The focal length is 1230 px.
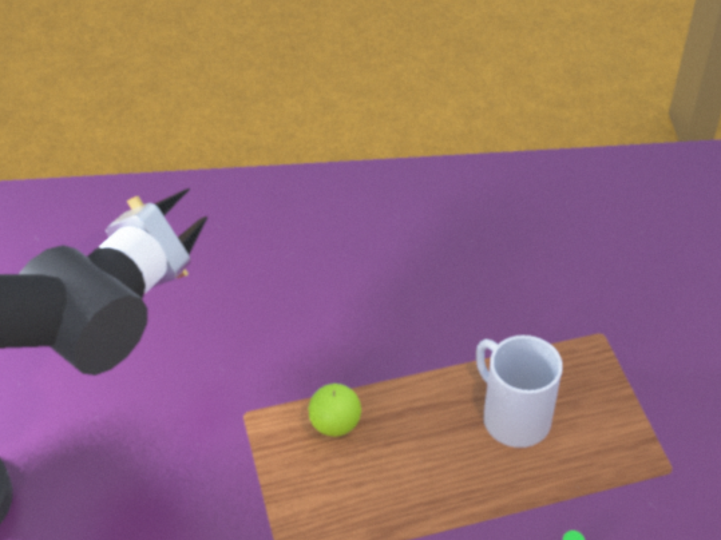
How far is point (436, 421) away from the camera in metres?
1.524

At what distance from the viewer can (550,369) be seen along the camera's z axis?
148.1cm

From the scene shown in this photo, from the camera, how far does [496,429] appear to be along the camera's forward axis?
1.491 meters

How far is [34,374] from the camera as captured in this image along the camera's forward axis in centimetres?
157.7

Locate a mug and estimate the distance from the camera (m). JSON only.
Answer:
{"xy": [523, 372], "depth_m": 1.518}

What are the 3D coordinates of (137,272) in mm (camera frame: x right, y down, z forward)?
(-243, 2, 1352)

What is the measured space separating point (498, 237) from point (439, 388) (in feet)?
0.919

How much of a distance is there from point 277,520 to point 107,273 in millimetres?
352

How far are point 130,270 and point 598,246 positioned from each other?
27.38 inches

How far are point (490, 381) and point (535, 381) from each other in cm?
9.3

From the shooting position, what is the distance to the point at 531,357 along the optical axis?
4.898 feet

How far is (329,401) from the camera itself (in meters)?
1.475

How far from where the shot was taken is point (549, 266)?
66.77 inches

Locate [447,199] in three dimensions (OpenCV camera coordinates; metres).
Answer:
(0.127, -0.102, 1.784)

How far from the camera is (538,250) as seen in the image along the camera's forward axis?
1.716 metres
